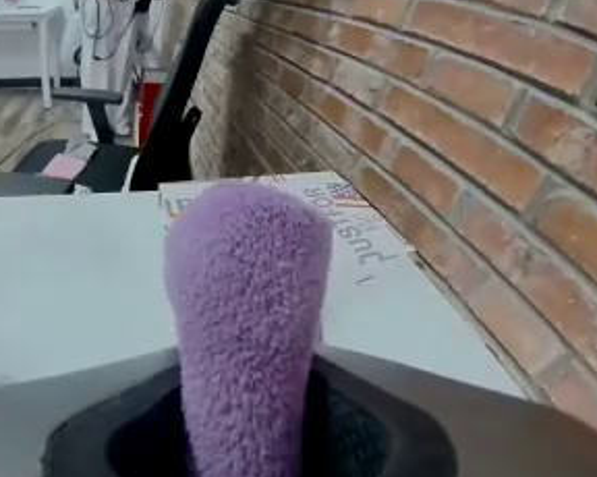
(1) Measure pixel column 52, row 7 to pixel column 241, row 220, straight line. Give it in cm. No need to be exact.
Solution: 308 centimetres.
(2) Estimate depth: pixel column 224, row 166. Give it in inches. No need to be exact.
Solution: 39 inches.
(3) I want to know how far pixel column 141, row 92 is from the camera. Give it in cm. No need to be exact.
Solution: 140 centimetres.
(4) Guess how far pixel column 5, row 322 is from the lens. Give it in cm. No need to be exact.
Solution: 19 centimetres.
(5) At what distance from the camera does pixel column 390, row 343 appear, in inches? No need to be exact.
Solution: 12 inches.
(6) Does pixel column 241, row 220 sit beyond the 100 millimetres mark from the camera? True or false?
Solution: False.
